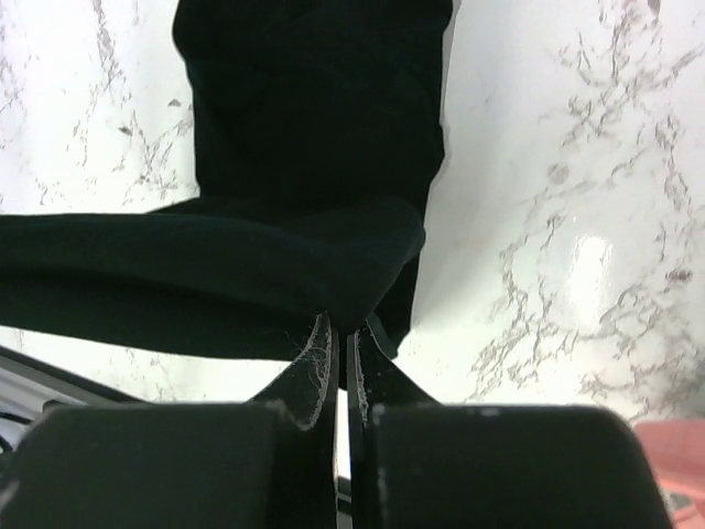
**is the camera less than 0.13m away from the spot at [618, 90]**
No.

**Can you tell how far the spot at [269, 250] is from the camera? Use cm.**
The spot at [269, 250] sits about 16.6cm away.

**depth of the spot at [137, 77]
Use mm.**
The spot at [137, 77] sits about 391mm away.

